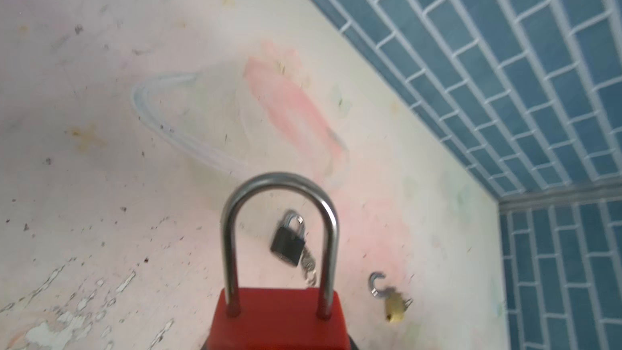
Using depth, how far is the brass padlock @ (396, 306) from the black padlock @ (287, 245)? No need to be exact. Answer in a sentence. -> The estimated distance from the black padlock @ (287, 245) to the brass padlock @ (396, 306) is 20 centimetres.
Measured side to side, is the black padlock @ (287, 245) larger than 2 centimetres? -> Yes.
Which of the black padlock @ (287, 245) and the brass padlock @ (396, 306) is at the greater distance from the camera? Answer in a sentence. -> Between the black padlock @ (287, 245) and the brass padlock @ (396, 306), the one lying at greater depth is the brass padlock.
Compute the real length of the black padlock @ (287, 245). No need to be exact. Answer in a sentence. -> The actual length of the black padlock @ (287, 245) is close to 6 centimetres.
